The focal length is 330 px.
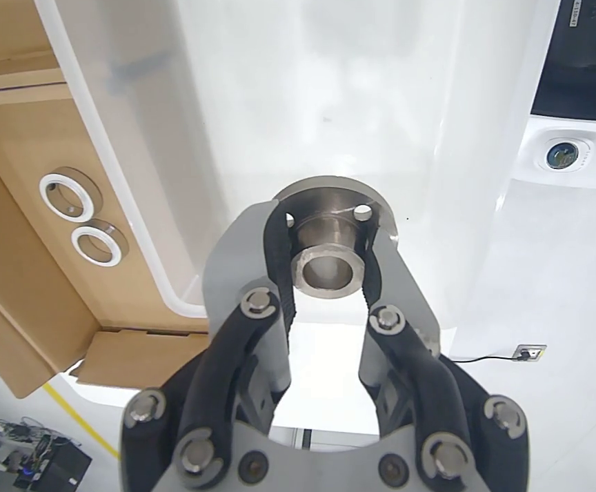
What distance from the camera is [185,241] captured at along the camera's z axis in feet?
0.77

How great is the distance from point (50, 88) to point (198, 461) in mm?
210

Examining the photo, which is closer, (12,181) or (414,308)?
(414,308)

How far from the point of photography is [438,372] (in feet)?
0.24

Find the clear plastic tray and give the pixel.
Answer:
[98, 96]

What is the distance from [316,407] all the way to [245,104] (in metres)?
0.43

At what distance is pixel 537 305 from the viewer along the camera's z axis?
3.980ft

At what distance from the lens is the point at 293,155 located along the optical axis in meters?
0.25

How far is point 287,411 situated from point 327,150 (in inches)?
16.41

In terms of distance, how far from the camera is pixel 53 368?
0.40 m

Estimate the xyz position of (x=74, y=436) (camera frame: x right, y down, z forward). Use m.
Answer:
(-2.026, 1.719, 3.022)

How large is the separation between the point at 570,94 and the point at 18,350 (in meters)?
0.93

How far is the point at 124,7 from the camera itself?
16.4cm

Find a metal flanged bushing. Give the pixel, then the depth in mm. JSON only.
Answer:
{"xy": [327, 277], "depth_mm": 137}

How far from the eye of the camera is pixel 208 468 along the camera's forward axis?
2.31 inches

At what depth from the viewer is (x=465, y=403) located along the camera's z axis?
7.4 centimetres

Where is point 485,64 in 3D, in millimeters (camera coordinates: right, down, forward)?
(110, -106, 179)

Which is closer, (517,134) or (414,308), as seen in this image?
(414,308)

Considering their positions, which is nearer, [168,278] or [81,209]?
[168,278]
